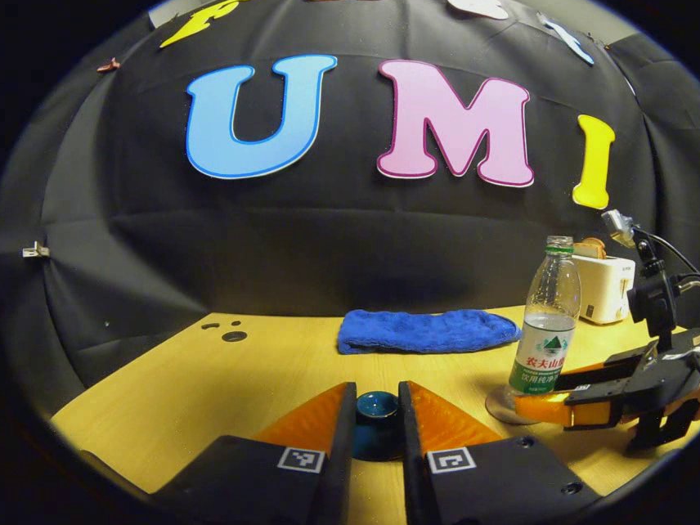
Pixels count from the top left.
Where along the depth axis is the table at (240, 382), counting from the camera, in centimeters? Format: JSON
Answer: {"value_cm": 33.0}
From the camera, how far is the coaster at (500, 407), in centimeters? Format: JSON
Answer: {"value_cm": 22.7}
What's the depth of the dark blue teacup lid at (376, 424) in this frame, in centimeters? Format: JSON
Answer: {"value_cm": 10.5}
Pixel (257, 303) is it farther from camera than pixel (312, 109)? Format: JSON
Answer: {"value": true}
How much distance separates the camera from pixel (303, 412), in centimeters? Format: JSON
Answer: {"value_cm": 10.3}
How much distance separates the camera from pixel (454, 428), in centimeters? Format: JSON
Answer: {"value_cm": 8.0}
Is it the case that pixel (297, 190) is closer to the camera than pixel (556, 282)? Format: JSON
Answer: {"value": false}
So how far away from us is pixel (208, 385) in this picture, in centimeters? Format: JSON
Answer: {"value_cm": 30.7}
